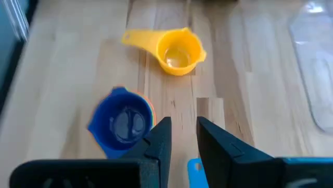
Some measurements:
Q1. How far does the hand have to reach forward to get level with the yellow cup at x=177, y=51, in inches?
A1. Approximately 8 in.

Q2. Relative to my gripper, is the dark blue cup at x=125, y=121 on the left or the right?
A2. Looks like left.

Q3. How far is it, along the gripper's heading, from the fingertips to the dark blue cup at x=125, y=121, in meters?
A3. 0.13 m from the fingertips.

